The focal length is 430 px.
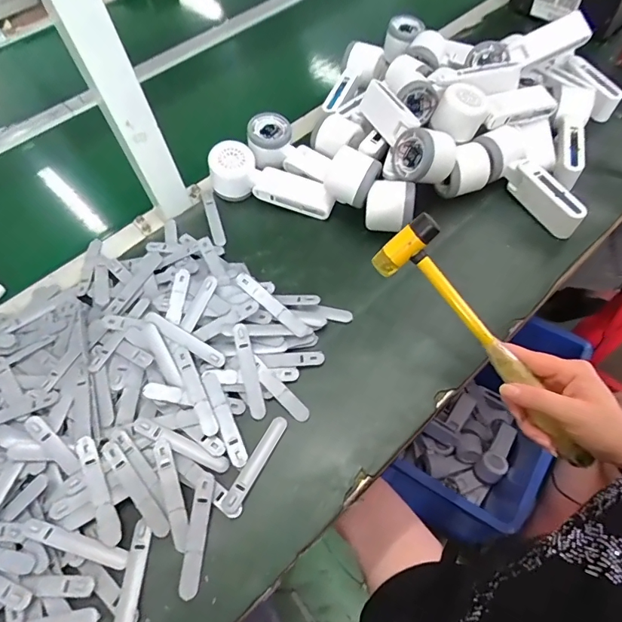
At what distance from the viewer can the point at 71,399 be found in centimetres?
42.1

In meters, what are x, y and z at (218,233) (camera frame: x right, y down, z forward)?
(-0.118, -0.098, 0.551)

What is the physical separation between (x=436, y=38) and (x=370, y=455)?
0.62 metres

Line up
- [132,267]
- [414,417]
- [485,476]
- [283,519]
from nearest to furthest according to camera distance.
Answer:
[283,519] → [414,417] → [132,267] → [485,476]

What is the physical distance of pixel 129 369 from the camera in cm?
43.1

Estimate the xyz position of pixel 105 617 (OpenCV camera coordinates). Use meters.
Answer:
(-0.163, 0.243, 0.335)

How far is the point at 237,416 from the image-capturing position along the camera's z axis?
0.41m

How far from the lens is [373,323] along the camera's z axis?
1.551 feet

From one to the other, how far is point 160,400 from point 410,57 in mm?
595

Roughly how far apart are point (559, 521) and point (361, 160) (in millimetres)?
701

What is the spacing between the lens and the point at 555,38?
0.57 m

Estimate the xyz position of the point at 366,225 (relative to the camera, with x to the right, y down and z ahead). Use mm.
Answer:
(67, -104, 527)

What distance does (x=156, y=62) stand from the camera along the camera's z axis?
109.7 cm

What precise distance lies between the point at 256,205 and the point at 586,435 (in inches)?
17.51

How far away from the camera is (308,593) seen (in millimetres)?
969

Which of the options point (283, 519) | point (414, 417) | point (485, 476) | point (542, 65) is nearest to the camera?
point (283, 519)

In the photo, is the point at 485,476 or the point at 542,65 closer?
the point at 542,65

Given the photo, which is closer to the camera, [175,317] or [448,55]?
[175,317]

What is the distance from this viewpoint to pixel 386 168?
1.772 ft

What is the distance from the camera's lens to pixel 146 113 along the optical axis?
470 mm

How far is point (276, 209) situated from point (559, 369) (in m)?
0.38

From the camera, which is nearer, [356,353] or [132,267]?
[356,353]

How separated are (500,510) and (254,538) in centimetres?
76.6
